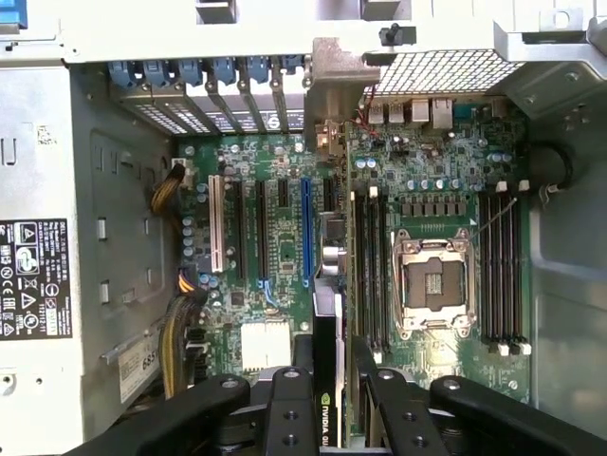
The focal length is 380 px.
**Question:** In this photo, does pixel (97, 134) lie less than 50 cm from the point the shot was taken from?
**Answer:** Yes.

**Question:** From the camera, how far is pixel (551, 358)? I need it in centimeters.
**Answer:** Around 32.2 cm.

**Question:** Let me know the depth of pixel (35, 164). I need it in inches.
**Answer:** The camera is 7.7 in from pixel (35, 164).

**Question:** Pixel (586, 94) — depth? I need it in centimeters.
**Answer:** 23.3 cm from the camera.

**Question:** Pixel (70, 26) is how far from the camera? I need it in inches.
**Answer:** Its depth is about 8.0 in.

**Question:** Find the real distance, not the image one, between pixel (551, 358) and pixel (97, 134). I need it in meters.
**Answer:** approx 0.390 m

